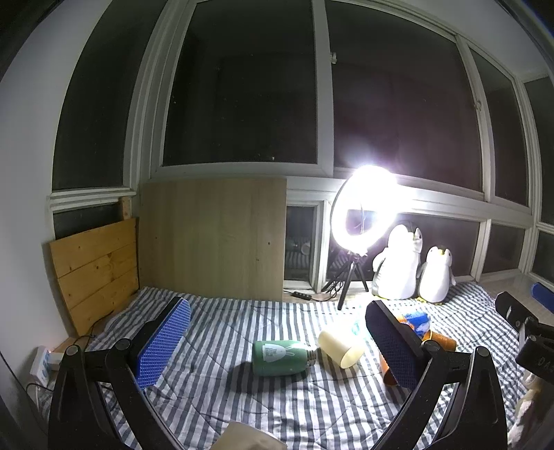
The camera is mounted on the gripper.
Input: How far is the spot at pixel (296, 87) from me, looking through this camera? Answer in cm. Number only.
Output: 64.1
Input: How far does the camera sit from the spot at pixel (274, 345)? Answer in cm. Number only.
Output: 37.9
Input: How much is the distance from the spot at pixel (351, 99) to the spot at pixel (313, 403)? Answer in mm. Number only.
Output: 924
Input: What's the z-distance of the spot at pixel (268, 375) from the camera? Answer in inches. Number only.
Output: 13.9
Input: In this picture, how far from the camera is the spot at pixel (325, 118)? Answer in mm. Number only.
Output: 648
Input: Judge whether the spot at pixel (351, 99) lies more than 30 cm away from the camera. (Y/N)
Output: Y.
